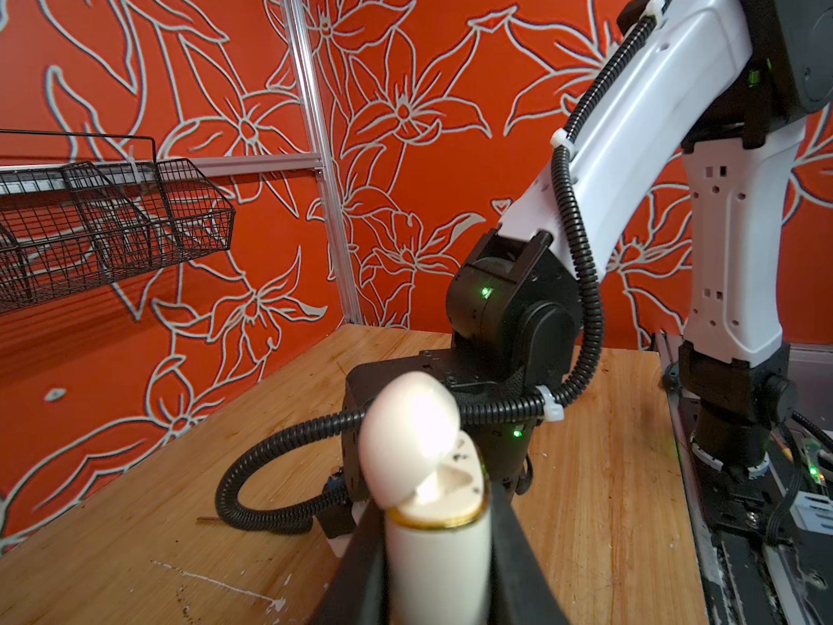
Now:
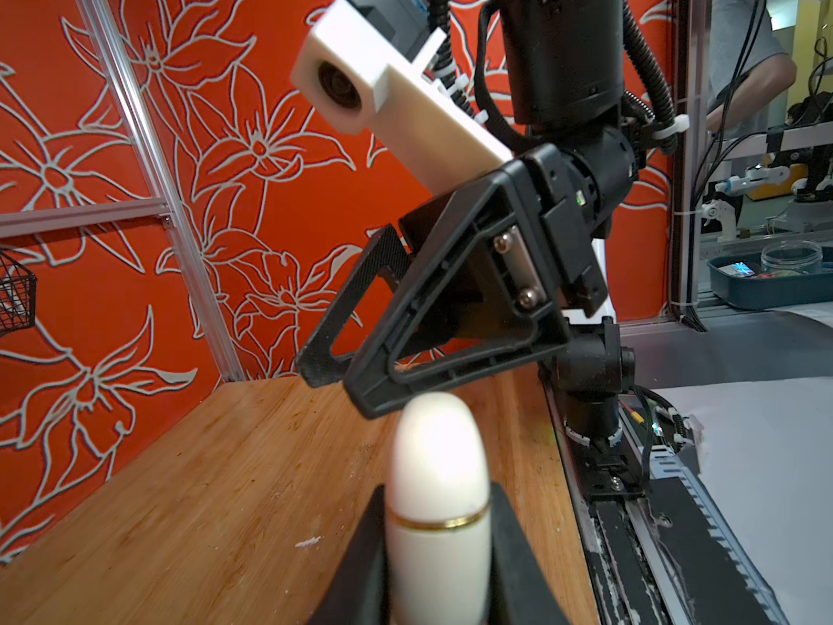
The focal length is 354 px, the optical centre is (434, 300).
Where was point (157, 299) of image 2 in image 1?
[305, 241]
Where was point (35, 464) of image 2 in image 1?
[216, 357]
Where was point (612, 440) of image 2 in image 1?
[752, 472]
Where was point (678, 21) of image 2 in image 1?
out of view
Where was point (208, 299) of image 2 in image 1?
[342, 248]
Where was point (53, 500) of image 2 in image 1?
[225, 387]
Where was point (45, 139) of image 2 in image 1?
[244, 96]
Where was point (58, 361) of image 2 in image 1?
[236, 281]
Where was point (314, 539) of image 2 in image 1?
hidden
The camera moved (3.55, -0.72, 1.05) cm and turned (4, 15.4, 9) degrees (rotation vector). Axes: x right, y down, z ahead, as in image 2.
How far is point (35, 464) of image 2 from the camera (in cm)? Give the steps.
In image 1: (216, 357)
Lens distortion: small, but non-square pixels can throw off triangulation
Depth ≈ 51.9 cm
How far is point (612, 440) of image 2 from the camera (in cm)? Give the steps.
In image 1: (752, 472)
Lens distortion: small, but non-square pixels can throw off triangulation
Depth ≈ 43.0 cm
